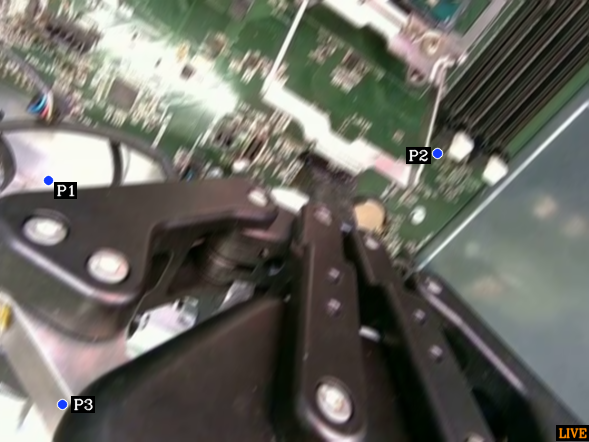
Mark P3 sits 2.5 in from the camera.
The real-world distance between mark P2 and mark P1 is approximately 7.6 in.
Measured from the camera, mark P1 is 8.8 in away.
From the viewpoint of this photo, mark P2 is 8.0 in away.
